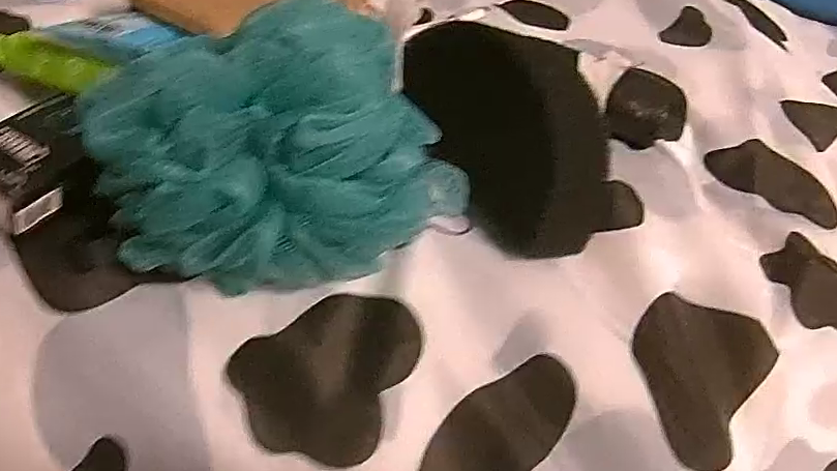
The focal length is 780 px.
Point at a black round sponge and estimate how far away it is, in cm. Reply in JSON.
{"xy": [515, 141], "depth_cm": 30.2}
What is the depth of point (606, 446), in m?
0.277
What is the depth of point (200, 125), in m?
0.224
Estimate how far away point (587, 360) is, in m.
0.295
